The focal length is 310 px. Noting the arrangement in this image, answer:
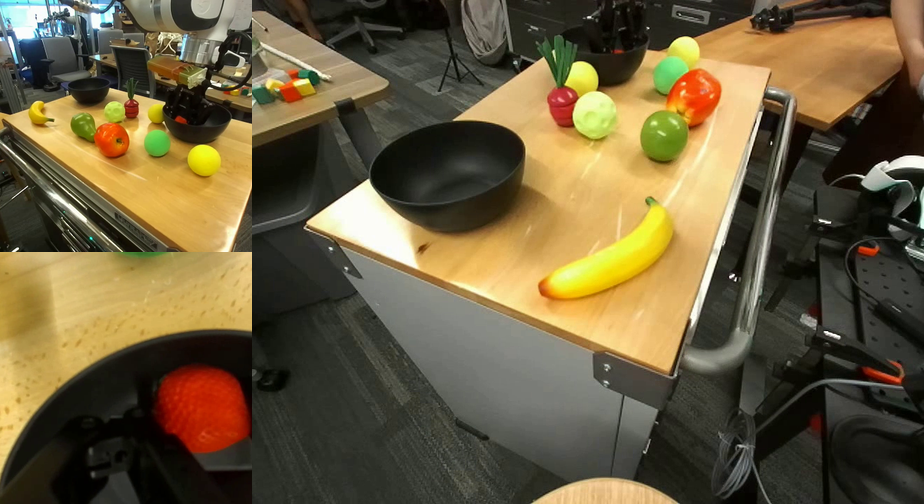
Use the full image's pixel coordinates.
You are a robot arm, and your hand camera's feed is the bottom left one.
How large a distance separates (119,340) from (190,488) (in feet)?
0.355

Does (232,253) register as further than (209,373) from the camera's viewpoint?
Yes

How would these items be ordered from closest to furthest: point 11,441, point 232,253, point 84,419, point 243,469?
point 243,469, point 84,419, point 232,253, point 11,441

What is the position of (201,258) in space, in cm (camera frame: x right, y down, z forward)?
(4.0, -6.2, 15.9)

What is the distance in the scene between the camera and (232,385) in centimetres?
13.6

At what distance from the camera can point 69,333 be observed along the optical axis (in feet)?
0.559

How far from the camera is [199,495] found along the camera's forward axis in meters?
0.073

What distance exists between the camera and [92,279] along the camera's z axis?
163 mm

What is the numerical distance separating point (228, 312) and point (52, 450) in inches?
4.64

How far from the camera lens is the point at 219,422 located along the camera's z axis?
0.127 meters

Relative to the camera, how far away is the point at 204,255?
0.159 meters

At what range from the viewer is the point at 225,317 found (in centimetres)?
16.6

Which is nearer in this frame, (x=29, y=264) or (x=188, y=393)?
(x=188, y=393)

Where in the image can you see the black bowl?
(92, 396)

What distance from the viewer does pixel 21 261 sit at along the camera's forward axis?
0.162 metres

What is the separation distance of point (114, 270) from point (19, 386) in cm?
8.3

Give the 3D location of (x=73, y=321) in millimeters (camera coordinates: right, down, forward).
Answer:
(-28, -30, 169)

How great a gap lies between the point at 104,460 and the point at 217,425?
0.163 ft
